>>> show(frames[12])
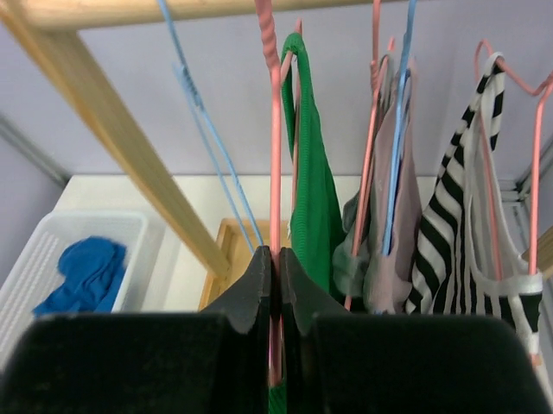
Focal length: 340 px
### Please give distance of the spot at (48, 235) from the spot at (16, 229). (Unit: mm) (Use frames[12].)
Estimated: 179 mm.

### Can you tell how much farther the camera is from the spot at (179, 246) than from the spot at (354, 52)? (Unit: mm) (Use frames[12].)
233 mm more distance.

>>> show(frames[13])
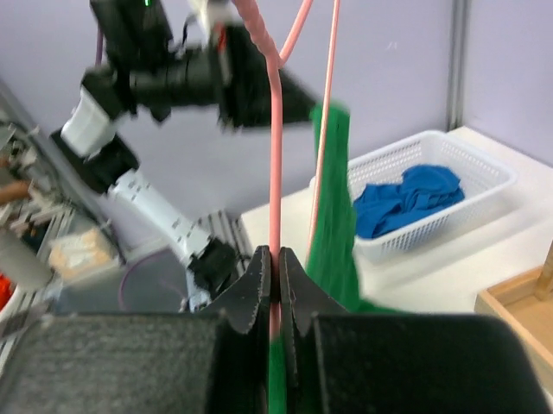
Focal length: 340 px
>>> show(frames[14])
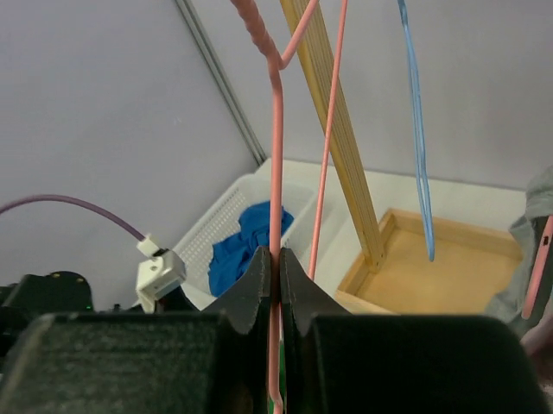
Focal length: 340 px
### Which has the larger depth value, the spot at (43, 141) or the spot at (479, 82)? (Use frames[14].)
The spot at (43, 141) is farther.

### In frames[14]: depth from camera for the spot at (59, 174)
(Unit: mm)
I'd say 726 mm.

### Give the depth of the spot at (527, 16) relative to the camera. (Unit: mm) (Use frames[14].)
Close to 487 mm.

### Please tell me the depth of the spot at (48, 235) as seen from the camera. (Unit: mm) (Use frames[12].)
It's 749 mm away.

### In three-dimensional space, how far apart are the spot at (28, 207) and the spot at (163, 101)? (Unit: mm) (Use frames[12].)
Around 509 mm, point to point.

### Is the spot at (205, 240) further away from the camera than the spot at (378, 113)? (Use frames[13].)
No

